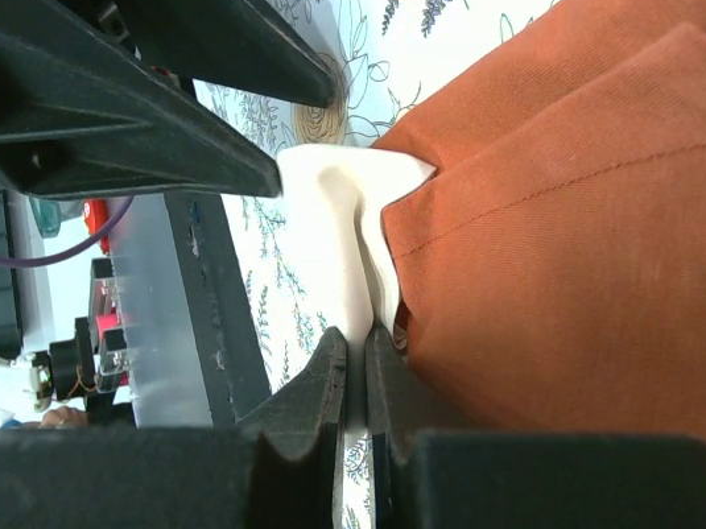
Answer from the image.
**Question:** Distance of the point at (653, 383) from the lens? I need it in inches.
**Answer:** 3.2

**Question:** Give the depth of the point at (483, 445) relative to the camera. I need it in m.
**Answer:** 0.033

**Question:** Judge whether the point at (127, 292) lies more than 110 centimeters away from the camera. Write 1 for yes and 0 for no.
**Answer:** 0

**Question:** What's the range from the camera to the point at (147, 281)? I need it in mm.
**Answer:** 520

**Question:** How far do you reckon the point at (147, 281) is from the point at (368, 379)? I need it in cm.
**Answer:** 46.3

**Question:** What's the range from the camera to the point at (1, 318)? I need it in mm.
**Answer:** 2212

